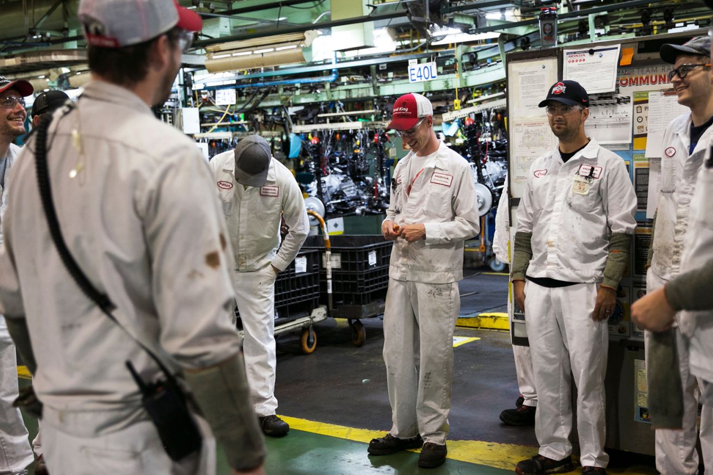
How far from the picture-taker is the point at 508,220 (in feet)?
17.1

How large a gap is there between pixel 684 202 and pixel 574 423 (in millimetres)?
1649

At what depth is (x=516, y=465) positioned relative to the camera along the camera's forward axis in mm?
4174

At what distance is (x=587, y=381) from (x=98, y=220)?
302cm

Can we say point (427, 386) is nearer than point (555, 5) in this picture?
Yes

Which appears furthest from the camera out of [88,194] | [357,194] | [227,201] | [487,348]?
[357,194]

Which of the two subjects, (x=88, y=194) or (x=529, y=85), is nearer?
(x=88, y=194)

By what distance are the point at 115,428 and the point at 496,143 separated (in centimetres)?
1071

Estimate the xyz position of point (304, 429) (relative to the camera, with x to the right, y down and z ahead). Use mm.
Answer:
(-357, 1315, 5107)

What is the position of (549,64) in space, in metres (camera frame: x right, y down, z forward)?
(1.13, -1.02, 4.37)

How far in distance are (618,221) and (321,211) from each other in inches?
298

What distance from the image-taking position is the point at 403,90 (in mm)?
12989

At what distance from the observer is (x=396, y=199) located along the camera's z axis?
464cm

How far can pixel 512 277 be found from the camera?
4.30 metres

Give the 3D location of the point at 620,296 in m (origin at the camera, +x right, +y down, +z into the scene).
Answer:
(1.46, 0.32, 4.09)

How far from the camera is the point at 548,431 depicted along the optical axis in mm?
4060

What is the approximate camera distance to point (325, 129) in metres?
12.9

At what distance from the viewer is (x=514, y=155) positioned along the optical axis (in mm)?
4606

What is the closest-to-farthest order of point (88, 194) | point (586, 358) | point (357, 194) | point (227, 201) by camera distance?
point (88, 194)
point (586, 358)
point (227, 201)
point (357, 194)

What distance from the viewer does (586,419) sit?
12.8 feet

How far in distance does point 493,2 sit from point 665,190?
2754 millimetres

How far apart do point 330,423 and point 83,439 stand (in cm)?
374

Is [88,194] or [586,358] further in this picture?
[586,358]
